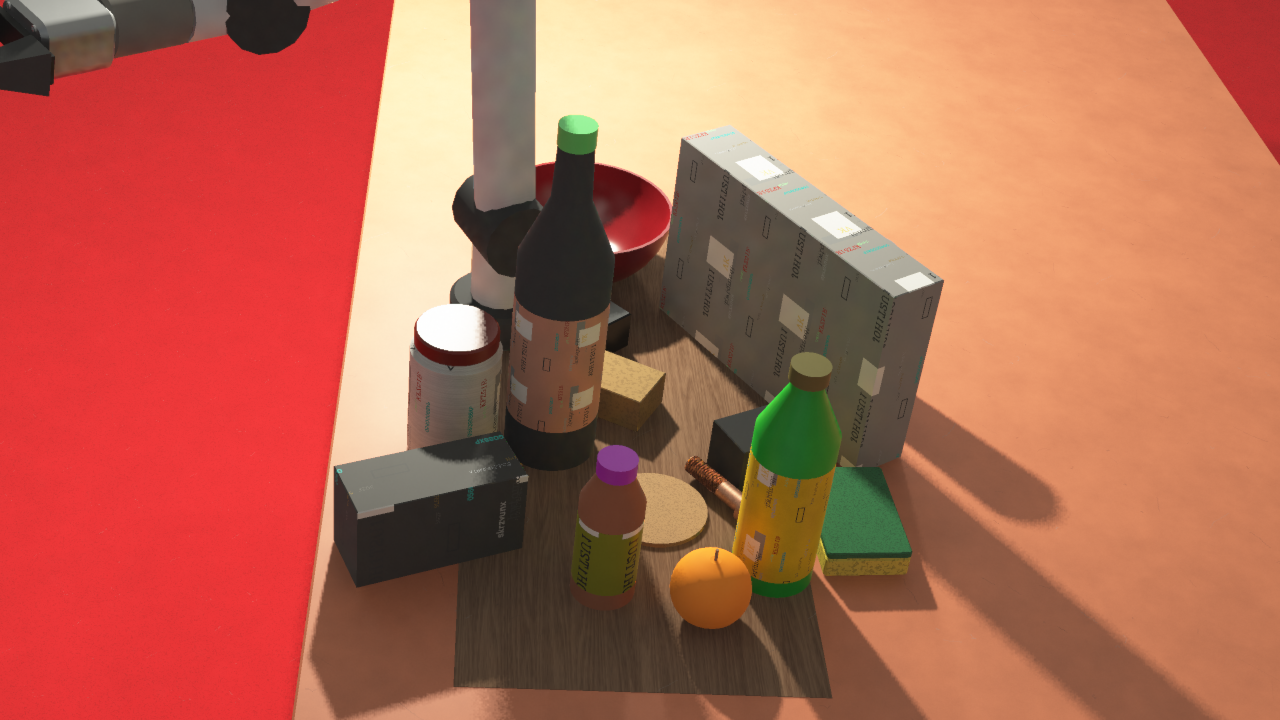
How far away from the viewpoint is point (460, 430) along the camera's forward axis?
138.8 cm

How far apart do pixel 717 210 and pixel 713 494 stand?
10.10 inches

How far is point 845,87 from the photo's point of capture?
6.738 ft

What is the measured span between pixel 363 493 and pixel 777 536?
30.7cm

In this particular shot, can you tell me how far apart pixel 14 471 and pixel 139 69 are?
1173 mm

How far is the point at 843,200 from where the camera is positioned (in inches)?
72.44

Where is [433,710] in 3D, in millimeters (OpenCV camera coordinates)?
(-143, 243, 1213)

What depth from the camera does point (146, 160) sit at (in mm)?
3029

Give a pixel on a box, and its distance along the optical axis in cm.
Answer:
(796, 289), 146.0 cm

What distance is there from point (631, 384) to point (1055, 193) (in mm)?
650

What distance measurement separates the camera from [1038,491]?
147.8cm

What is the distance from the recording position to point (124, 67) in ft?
10.793

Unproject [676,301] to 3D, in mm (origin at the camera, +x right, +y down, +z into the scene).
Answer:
(34, -54, 1613)

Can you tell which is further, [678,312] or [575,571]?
[678,312]

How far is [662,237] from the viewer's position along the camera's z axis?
5.319 feet

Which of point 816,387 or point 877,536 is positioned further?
point 877,536

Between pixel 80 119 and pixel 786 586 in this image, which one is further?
pixel 80 119

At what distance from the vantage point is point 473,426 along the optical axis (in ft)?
4.564
